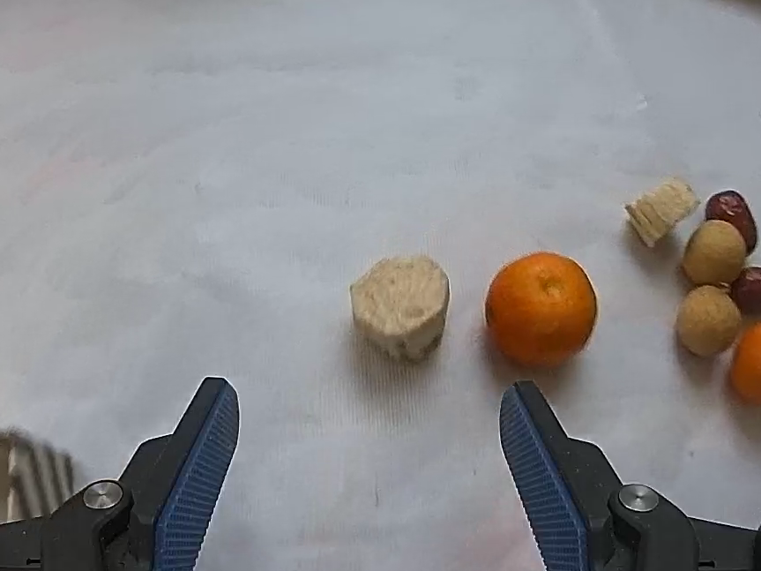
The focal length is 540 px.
> Which way could the small pale chunk at (661,211) slide in the image and risk hitting the pale root chunk at (400,306), right or left?
left
> A person stands across from the camera looking straight at it. To that person, is the pale root chunk at (400,306) on the left or right side of the small pale chunk at (661,211)?
right
